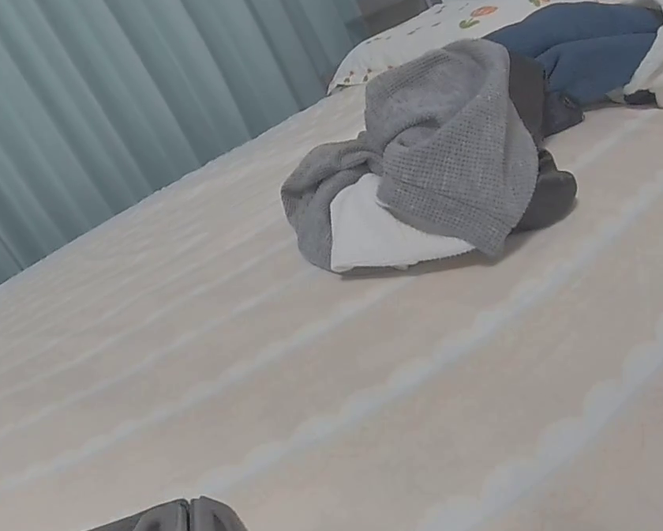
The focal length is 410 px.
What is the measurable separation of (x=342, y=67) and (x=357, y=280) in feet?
3.378

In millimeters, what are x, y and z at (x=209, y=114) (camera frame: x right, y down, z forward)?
(-406, -543, 1382)

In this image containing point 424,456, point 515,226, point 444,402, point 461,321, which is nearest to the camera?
point 424,456

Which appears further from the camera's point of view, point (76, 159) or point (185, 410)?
point (76, 159)

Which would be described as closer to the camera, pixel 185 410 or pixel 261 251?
pixel 185 410

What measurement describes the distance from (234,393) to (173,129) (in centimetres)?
131.7

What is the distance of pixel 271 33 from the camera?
1.392 metres

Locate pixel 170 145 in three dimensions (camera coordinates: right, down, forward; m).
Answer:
(-0.547, -0.436, 1.352)

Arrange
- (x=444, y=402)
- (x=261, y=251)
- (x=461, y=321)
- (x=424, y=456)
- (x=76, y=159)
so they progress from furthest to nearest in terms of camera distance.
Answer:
1. (x=76, y=159)
2. (x=261, y=251)
3. (x=461, y=321)
4. (x=444, y=402)
5. (x=424, y=456)

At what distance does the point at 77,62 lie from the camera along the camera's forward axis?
1.116 m

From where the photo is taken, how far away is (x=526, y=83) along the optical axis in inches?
14.26

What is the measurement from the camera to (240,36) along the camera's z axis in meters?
1.342

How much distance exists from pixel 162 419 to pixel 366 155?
0.890ft

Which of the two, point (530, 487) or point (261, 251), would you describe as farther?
point (261, 251)

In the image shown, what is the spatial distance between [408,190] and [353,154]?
4.56 inches

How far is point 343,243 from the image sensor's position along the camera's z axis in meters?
0.317

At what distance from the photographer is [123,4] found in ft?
3.680

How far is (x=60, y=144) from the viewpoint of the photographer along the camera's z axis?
117.3 cm

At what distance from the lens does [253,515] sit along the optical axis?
170mm

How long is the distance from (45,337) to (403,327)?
0.458 m

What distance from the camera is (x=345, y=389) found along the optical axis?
0.228 meters

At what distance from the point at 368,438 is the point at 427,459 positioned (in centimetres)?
3.1

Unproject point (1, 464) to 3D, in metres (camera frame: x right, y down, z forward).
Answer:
(-0.261, 0.168, 0.238)
